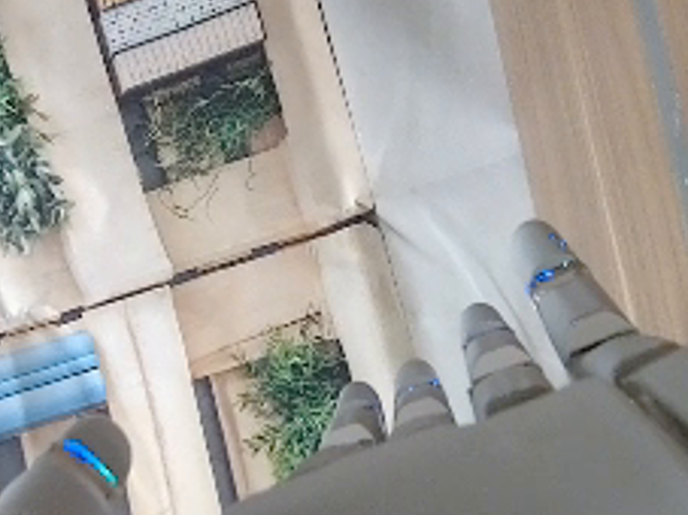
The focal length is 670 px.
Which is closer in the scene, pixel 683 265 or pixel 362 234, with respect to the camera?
pixel 683 265

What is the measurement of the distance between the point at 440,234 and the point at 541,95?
13.6cm

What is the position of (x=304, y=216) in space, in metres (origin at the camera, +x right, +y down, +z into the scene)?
(-0.033, -0.031, 0.554)

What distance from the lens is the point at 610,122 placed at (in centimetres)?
32.7

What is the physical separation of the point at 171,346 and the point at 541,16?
36.4cm

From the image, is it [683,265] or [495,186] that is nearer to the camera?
[683,265]

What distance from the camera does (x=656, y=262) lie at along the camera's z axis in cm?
30.6

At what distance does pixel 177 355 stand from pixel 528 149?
1.048ft

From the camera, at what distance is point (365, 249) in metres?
0.546

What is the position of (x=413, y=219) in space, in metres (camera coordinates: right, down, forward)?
(0.055, -0.028, 0.546)

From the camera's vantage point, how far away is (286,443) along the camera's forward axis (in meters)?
0.539

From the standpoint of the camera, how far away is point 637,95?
290 millimetres

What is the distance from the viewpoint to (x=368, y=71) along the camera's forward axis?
538mm

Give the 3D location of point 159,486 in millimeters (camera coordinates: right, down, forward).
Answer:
(-156, 176, 555)

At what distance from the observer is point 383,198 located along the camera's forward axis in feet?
1.800

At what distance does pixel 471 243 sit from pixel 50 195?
35.1cm

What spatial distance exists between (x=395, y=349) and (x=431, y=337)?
0.099ft

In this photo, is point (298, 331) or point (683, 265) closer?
point (683, 265)

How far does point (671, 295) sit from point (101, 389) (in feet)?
1.486

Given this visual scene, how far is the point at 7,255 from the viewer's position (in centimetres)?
57.4

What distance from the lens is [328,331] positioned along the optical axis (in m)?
0.542
